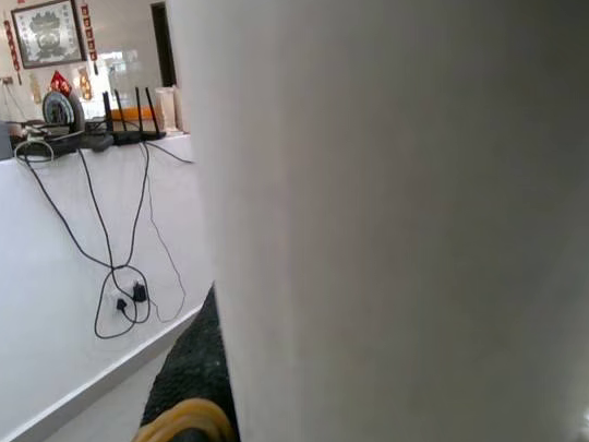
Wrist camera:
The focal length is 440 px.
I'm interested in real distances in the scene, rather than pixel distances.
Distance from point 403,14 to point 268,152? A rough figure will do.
About 0.02 m.
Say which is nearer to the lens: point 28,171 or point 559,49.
Point 559,49.
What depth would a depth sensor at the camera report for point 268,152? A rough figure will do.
About 0.05 m.
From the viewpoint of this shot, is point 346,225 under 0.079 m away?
Yes.
